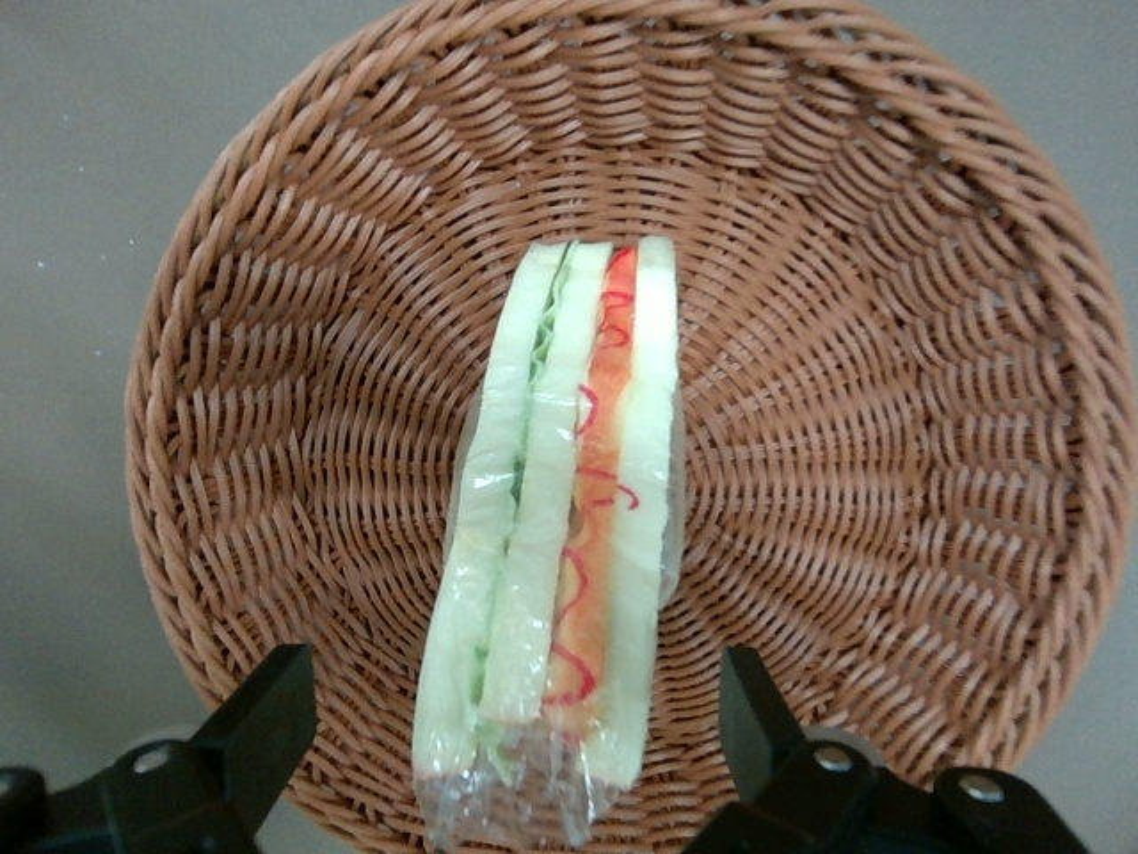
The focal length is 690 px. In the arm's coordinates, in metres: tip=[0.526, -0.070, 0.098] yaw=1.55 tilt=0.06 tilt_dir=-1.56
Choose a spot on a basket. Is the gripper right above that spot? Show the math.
Basket: pixel (854, 356)
Going straight down, the gripper lands at: (522, 657)
Offset right in the picture ≈ 0.102 m
Offset up in the picture ≈ 0.066 m
Picture right, in the arm's axes = (cos(yaw), sin(yaw)) = (cos(1.55), sin(1.55)) = (0.021, 1.000)
Picture up, in the arm's axes = (-sin(yaw), cos(yaw)) = (-1.000, 0.021)
Move = offset right × picture right + offset up × picture up = 0.102 × (0.021, 1.000) + 0.066 × (-1.000, 0.021) = (-0.064, 0.103) m
Target = tip + move = (0.526, -0.070) + (-0.064, 0.103) = (0.462, 0.033) m
Length of the move = √((-0.064)² + 0.103²) = 0.121 m
Lined up (within 0.02 m)? 0.121 ≥ 0.02, so no
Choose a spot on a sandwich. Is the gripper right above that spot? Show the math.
Sandwich: pixel (566, 536)
Going straight down, the gripper lands at: (522, 657)
Offset right in the picture ≈ 0.011 m
Offset up in the picture ≈ 0.034 m
Picture right, in the arm's axes = (cos(yaw), sin(yaw)) = (cos(1.55), sin(1.55)) = (0.021, 1.000)
Picture up, in the arm's axes = (-sin(yaw), cos(yaw)) = (-1.000, 0.021)
Move = offset right × picture right + offset up × picture up = 0.011 × (0.021, 1.000) + 0.034 × (-1.000, 0.021) = (-0.034, 0.012) m
Target = tip + move = (0.526, -0.070) + (-0.034, 0.012) = (0.492, -0.058) m
Length of the move = √((-0.034)² + 0.012²) = 0.036 m
Lined up (within 0.02 m)? 0.036 ≥ 0.02, so no
